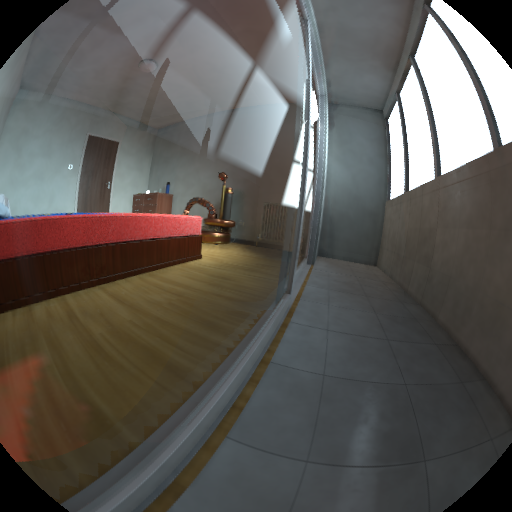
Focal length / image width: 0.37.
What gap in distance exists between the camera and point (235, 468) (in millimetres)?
195

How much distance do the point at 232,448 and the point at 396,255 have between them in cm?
225.8

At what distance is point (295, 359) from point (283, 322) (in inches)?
10.27

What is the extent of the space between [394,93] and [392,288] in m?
2.516

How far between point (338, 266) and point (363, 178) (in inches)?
56.57

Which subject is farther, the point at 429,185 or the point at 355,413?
the point at 429,185

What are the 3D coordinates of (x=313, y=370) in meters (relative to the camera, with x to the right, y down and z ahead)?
(0.182, 0.363, 0.512)

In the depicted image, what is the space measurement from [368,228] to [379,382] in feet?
8.385

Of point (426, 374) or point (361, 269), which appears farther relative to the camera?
point (361, 269)

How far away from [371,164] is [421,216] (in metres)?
1.553

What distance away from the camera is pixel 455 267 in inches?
26.90

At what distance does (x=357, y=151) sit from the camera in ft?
7.696

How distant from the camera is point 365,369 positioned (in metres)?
0.496

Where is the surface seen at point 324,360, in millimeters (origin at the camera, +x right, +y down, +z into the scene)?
(236, 360, 560)

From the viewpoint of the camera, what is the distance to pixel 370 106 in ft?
6.704

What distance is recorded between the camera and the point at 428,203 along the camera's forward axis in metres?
1.066

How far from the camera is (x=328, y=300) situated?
1112mm

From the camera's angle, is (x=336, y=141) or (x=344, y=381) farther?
(x=336, y=141)

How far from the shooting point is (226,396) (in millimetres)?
349

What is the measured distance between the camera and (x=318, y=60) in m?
1.113

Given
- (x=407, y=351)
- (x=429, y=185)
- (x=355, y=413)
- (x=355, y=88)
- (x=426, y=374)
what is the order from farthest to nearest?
(x=355, y=88)
(x=429, y=185)
(x=407, y=351)
(x=426, y=374)
(x=355, y=413)

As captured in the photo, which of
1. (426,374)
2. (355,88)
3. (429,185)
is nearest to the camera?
(426,374)

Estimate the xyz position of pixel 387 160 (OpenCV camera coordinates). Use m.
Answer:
(2.021, -1.468, 2.187)
